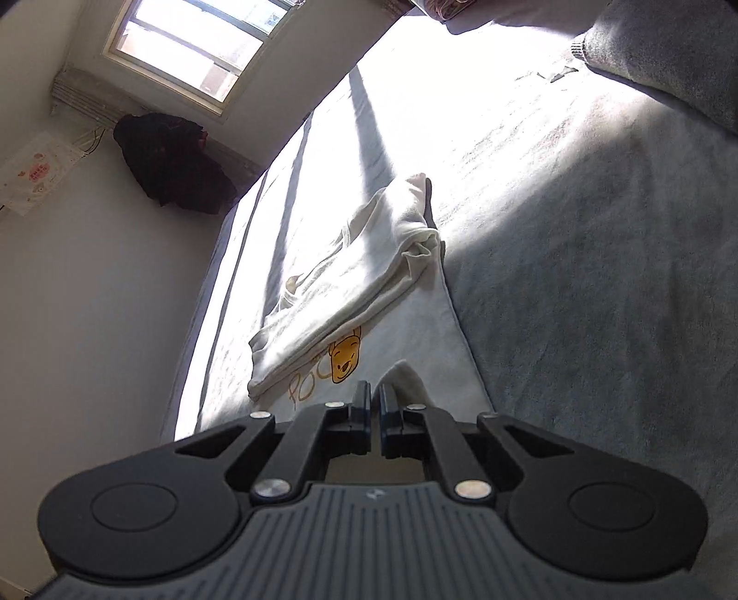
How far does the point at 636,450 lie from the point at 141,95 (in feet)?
10.465

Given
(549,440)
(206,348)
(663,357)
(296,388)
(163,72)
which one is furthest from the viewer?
(163,72)

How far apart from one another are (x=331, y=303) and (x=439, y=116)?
0.286 meters

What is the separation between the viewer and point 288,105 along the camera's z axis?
7.176 ft

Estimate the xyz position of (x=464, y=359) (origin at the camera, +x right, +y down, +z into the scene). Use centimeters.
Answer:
(6.1, 3.5, 22.2)

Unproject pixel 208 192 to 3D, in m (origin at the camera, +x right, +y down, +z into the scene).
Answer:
(-1.206, -0.833, 2.208)

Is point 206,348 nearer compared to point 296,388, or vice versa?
point 296,388

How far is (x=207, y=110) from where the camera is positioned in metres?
2.129

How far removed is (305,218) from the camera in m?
0.659

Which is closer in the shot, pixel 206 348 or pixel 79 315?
pixel 206 348

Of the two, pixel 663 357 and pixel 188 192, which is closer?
pixel 663 357

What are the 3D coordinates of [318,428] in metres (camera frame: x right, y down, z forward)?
(-0.014, 0.031, 0.082)

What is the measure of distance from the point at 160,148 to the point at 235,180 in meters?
0.661

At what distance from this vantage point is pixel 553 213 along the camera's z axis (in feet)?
0.694

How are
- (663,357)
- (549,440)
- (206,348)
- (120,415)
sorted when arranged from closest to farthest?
(549,440), (663,357), (206,348), (120,415)

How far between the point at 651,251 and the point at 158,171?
272.1cm

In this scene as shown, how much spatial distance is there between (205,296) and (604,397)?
144.2 cm

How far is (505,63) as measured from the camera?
12.90 inches

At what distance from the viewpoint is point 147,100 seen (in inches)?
76.29

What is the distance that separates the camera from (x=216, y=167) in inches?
87.39

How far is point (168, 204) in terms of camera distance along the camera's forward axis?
87.66 inches

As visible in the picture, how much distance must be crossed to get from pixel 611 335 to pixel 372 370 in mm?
197

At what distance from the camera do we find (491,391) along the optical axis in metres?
0.200
